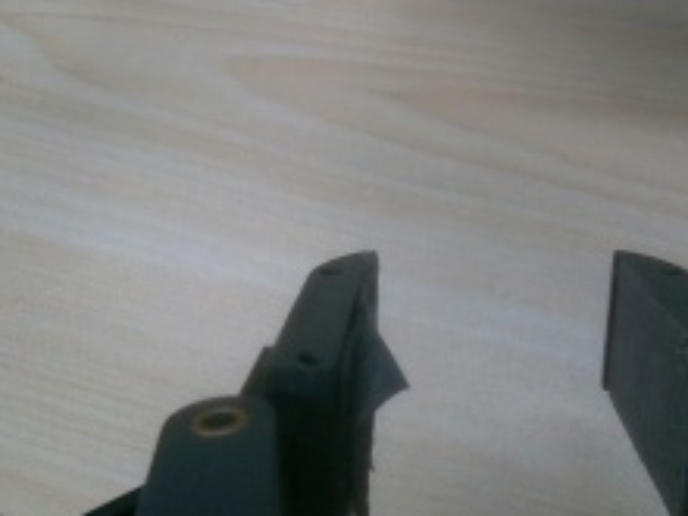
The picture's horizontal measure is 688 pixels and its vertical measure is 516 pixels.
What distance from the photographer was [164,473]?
2.49 inches

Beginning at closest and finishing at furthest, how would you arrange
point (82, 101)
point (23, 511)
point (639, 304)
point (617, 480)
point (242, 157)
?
point (639, 304)
point (617, 480)
point (23, 511)
point (242, 157)
point (82, 101)

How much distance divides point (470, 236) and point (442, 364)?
0.032 metres

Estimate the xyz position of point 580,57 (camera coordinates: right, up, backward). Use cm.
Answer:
(6.3, 5.3, -17.4)

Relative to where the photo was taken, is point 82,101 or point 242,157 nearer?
point 242,157

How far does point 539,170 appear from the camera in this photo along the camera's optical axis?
0.535 feet

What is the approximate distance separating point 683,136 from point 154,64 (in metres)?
0.149

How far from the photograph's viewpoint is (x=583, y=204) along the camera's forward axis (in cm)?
15.6

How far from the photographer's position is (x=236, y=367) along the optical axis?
16.0 centimetres

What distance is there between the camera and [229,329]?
0.165m

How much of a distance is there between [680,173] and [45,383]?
6.25 inches

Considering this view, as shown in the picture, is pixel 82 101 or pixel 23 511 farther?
pixel 82 101

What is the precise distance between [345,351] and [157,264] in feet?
0.357

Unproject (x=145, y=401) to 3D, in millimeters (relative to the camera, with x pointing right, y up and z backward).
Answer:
(-45, -33, -162)

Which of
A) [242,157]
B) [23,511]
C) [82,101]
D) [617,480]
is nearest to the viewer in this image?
[617,480]

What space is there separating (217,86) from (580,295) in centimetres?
11.7

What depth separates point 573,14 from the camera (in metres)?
0.181

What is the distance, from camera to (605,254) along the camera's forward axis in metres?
0.150

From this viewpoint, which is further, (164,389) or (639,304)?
(164,389)

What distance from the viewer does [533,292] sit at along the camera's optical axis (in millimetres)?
150

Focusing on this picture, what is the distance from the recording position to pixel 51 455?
0.162m

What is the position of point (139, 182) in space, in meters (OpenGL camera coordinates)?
(-0.054, 0.020, -0.190)

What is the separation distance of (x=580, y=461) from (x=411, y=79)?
107 millimetres
